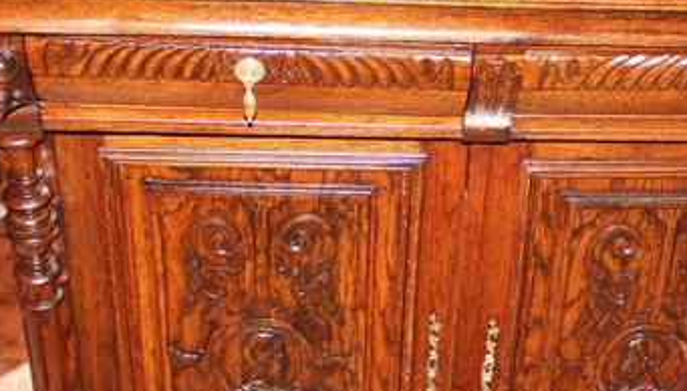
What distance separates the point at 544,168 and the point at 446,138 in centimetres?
13

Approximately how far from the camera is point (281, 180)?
1434 millimetres

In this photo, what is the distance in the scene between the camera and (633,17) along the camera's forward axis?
130 cm

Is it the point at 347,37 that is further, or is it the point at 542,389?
the point at 542,389

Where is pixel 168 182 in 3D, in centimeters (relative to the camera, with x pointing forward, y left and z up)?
(144, 20, 1)

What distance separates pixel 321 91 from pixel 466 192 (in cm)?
22

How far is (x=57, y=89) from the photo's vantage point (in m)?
1.35

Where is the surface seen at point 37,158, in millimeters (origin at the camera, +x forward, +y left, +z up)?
(1406, 346, 42)

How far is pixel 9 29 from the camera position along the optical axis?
1.28m

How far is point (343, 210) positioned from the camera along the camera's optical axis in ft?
4.80

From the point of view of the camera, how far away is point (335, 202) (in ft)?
4.77

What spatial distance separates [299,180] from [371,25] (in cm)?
24

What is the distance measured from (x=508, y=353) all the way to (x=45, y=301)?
1.91ft

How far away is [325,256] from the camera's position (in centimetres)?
149

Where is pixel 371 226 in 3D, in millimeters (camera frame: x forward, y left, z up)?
(1474, -34, -38)

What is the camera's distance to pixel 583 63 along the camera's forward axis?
1.32 meters

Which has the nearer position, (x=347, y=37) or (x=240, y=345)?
(x=347, y=37)

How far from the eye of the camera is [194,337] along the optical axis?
61.5 inches

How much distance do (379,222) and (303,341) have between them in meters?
0.20

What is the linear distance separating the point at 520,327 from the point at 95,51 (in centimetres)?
63

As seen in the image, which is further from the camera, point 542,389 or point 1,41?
point 542,389
